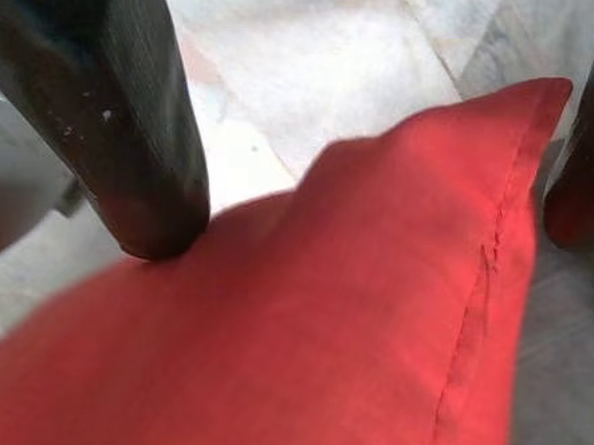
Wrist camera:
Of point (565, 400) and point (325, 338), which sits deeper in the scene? point (565, 400)
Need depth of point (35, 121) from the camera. 6.2 centimetres
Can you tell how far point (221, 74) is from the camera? 65.3 centimetres
